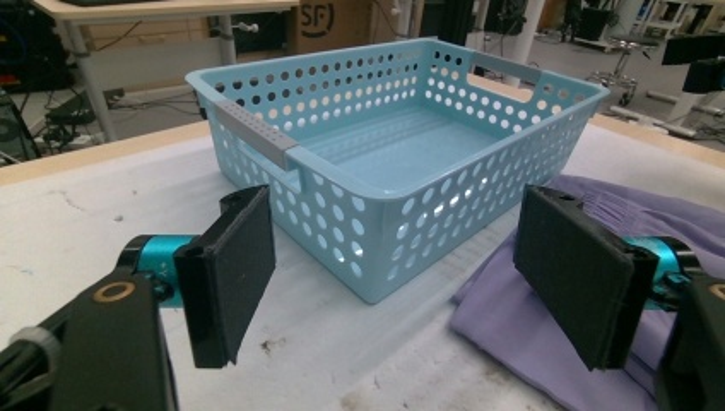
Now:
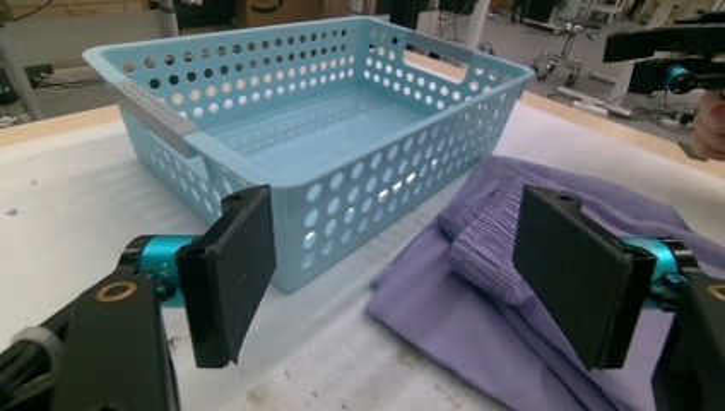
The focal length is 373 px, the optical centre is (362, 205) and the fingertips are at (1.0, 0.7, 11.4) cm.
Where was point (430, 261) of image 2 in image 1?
[509, 278]
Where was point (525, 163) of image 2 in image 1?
[599, 182]
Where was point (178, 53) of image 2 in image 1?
[262, 75]
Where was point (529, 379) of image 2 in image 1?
[630, 405]
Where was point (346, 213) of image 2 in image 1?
[430, 227]
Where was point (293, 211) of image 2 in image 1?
[389, 223]
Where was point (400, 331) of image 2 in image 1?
[486, 348]
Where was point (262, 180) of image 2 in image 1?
[365, 193]
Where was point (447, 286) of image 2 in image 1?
[529, 305]
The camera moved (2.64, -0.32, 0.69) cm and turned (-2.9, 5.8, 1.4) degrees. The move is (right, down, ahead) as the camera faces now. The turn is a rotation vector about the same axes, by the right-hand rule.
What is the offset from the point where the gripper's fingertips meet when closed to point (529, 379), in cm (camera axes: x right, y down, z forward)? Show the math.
Match in image 1: (630, 405)
Lens distortion: small
Corrected for the turn = (630, 405) rotated by (2.9, -5.8, -1.4) degrees = (575, 364)
Disparity in x = 575 - 529 = 46 px
Pixels from centre = 575 - 362 = 213 px
Depth = (focal length · move right - pixels from centre · move ahead) / disparity = (373 · 2.64 - 213 · 0.69) / 46 = (984.72 - 146.97) / 46 = 837.75 / 46 = 18.2 cm
Right of the camera = (x - centre x) · depth / focal length = (529 - 362) · 18.2 / 373 = 8.1 cm
Down from the camera = (y - centre y) · depth / focal length = (379 - 205) · 18.2 / 373 = 8.5 cm
From the fingertips = (right, down, depth) - fingertips = (8.1, 8.5, 18.2) - (1.0, 0.7, 11.4) = (7.1, 7.8, 6.8) cm
Between the fingers? no
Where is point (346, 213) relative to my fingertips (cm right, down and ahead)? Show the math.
Match in image 1: (430, 227)
Lens distortion: small
Corrected for the turn = (430, 227) rotated by (2.9, -5.8, -1.4) degrees = (392, 207)
Disparity in x = 392 - 346 = 46 px
Pixels from centre = 392 - 362 = 30 px
Depth = (focal length · move right - pixels from centre · move ahead) / disparity = (373 · 2.64 - 30 · 0.69) / 46 = (984.72 - 20.7) / 46 = 964.02 / 46 = 21.0 cm
Right of the camera = (x - centre x) · depth / focal length = (346 - 362) · 21.0 / 373 = -0.9 cm
Down from the camera = (y - centre y) · depth / focal length = (213 - 205) · 21.0 / 373 = 0.5 cm
From the fingertips = (right, down, depth) - fingertips = (-0.9, 0.5, 21.0) - (1.0, 0.7, 11.4) = (-1.9, -0.2, 9.6) cm
Between the fingers? no
